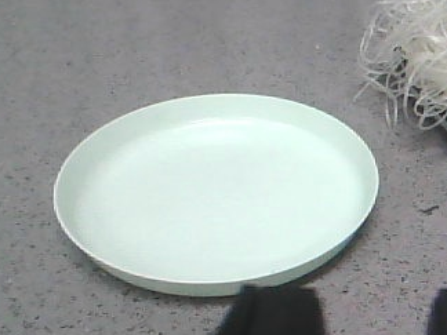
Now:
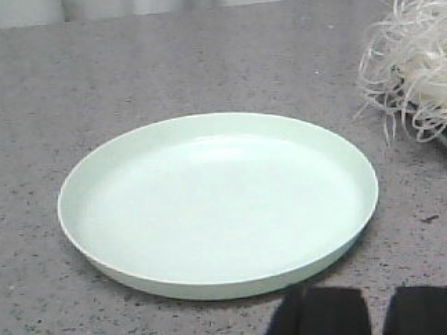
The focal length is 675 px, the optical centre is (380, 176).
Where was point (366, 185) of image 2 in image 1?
[366, 174]
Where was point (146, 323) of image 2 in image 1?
[145, 320]
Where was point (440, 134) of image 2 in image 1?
[443, 121]
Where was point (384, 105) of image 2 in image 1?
[385, 86]
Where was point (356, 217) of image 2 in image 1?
[356, 208]
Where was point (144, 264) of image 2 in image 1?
[142, 256]
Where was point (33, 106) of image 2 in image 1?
[28, 82]
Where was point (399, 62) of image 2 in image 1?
[402, 43]
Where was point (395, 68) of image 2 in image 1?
[397, 48]
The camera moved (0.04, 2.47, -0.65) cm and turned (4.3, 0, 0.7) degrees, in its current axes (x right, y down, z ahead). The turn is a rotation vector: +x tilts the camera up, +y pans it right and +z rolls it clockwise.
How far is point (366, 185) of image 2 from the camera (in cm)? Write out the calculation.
Match in image 1: (366, 174)
Lens distortion: small
Corrected for the turn = (366, 174) rotated by (-4.3, 0, -0.7) degrees = (366, 225)
Parallax in y = 225 - 185 = 40 px
Pixels from centre = 225 - 176 = 49 px
Depth = (focal length × move down - pixels from centre × move ahead) / parallax = (675 × 2.47 - 49 × (-0.65)) / 40 = (1667.25 - (-31.85)) / 40 = 1699.1 / 40 = 42.5 cm
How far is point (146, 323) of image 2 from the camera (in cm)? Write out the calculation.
Match in image 1: (145, 320)
Lens distortion: small
Corrected for the turn = (145, 320) rotated by (-4.3, 0, -0.7) degrees = (143, 377)
Parallax in y = 377 - 323 = 54 px
Pixels from centre = 377 - 176 = 201 px
Depth = (focal length × move down - pixels from centre × move ahead) / parallax = (675 × 2.47 - 201 × (-0.65)) / 54 = (1667.25 - (-130.65)) / 54 = 1797.9 / 54 = 33.3 cm
